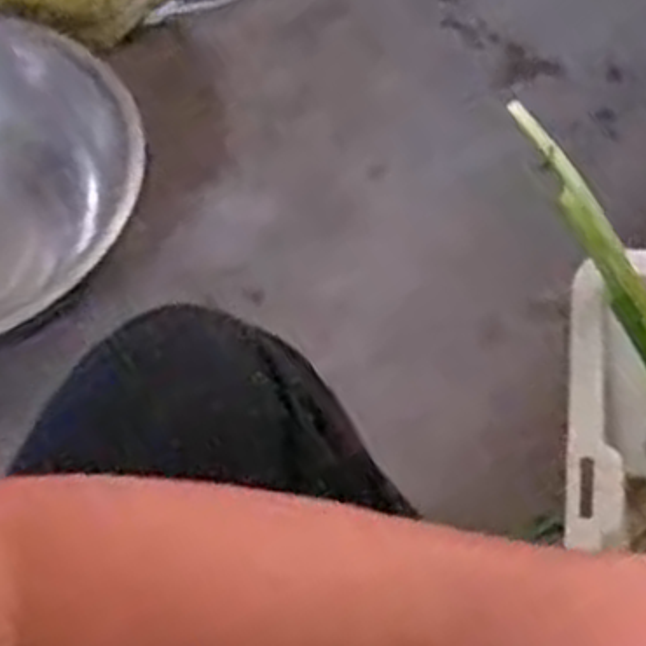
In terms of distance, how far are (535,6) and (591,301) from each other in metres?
0.753

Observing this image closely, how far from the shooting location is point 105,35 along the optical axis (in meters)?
1.224

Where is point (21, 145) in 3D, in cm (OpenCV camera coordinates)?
(-25.8, -15.2, 113.0)

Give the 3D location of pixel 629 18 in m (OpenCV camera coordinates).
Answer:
(0.296, -0.294, 1.252)

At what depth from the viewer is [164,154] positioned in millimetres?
1222

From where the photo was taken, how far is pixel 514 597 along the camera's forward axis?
1.278ft

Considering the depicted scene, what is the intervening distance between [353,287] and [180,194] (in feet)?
0.692

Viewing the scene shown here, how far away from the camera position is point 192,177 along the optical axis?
47.66 inches

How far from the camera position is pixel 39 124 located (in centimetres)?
111.7

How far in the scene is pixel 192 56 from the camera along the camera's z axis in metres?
1.245

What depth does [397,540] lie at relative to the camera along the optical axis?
391 mm

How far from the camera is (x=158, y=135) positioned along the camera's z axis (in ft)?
4.048

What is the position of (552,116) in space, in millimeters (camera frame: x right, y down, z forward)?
(214, -193, 1217)

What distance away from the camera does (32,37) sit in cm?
108.3
